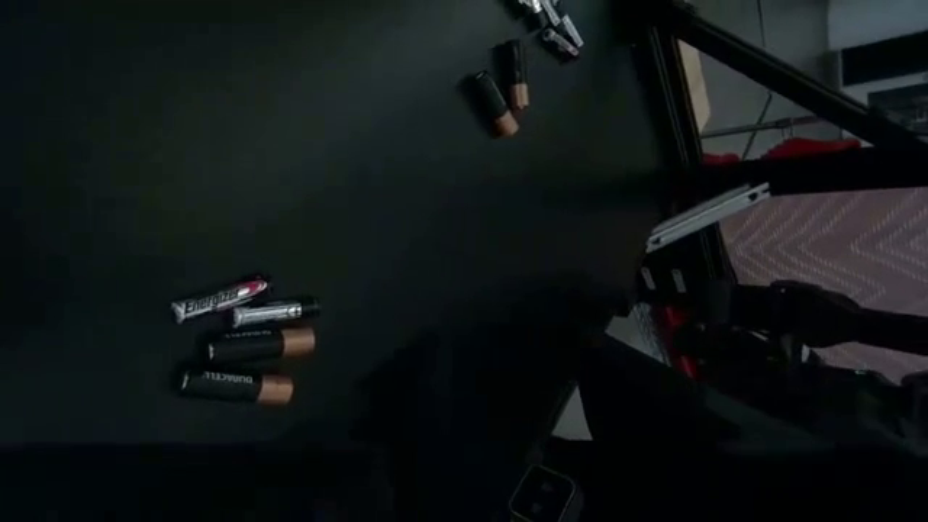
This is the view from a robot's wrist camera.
[request] Still short of the pale silvery battery at <284, 311> after the jaws advance 8.7 cm straight ahead? Reply YES or NO.
[reply] YES
[request] How much does the wrist need to advance for the fingertips to be even with the dark battery at <253, 345>?
[reply] Around 9.7 cm forward.
[request] How much do the fingers need to go left or right to get in line with the dark battery at <253, 345>?
[reply] I'd say 11.1 cm to the left.
[request] am I lined up on the pale silvery battery at <284, 311> to within 5 cm
Reply YES or NO.
[reply] NO
